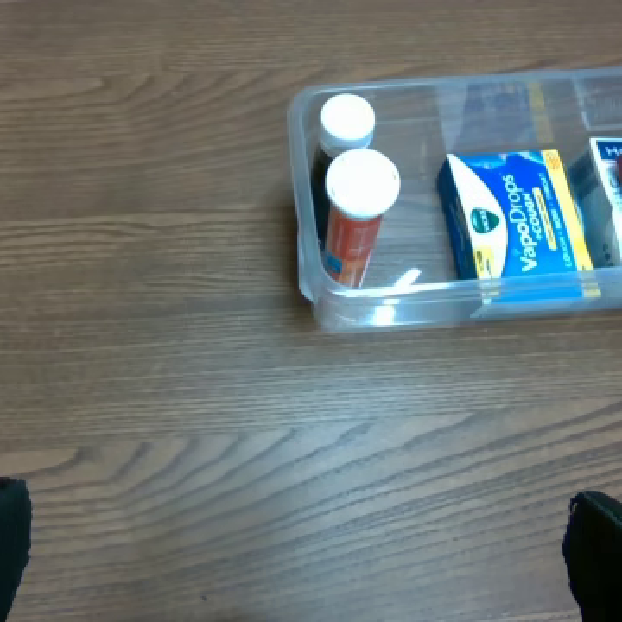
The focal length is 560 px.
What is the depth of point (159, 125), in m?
0.425
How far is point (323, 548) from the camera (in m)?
0.335
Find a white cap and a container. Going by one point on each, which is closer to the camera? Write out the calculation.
White cap: pixel (360, 178), depth ≈ 25.8 cm
Container: pixel (538, 109), depth ≈ 35.8 cm
Comparison: 25.8 < 35.8
Closer: white cap
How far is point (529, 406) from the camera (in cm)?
36.9
